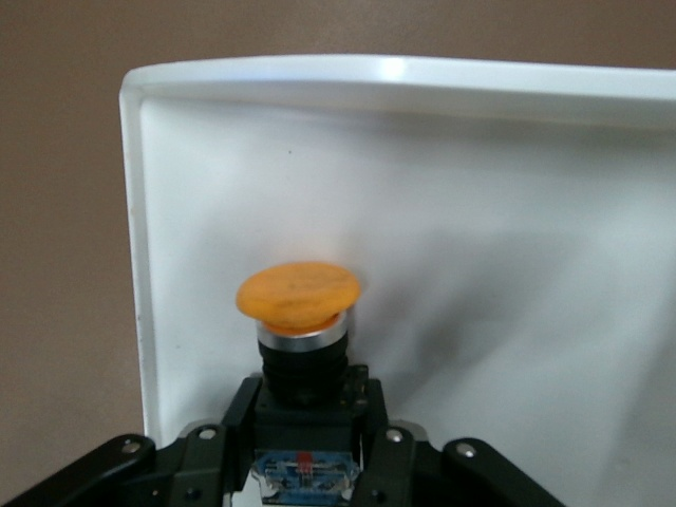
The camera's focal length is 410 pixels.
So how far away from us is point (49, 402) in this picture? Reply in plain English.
Close to 16.8 inches.
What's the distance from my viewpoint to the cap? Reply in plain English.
About 4.9 inches from the camera.
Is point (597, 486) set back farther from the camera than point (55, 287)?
no
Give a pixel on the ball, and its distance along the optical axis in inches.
I'd need a view that shows the ball, and this one doesn't.
